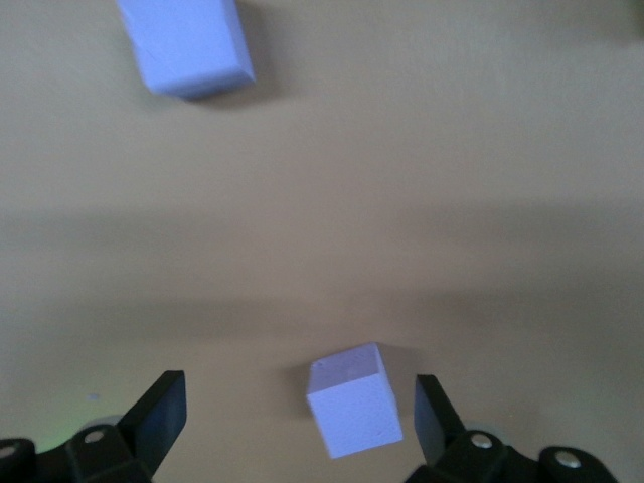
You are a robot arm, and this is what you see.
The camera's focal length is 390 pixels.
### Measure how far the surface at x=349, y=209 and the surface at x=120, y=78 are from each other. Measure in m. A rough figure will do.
Roughly 0.20 meters

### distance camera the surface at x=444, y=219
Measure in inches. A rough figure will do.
Roughly 13 inches

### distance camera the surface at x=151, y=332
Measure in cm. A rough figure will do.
Roughly 35 centimeters

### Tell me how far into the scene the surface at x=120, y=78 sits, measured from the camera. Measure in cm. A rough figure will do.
Roughly 29 centimeters

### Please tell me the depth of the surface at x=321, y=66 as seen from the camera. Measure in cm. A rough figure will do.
Roughly 29 centimeters

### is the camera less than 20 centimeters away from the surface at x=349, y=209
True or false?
False

